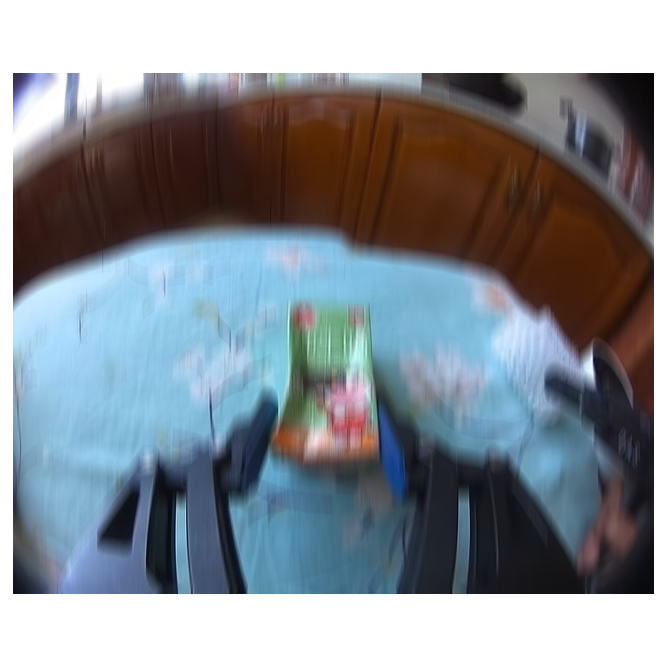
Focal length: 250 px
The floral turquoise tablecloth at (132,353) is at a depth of 147 mm.
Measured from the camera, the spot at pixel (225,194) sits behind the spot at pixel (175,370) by 992 mm.
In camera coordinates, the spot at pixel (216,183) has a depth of 1095 mm.
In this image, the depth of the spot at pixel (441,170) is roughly 500 mm.
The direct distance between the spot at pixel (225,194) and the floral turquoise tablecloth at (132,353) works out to 1335 mm.
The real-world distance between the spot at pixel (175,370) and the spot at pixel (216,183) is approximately 1384 mm.
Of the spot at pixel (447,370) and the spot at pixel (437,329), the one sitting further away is the spot at pixel (437,329).
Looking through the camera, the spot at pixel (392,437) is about 83 mm away.
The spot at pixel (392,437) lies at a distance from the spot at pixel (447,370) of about 108 mm.
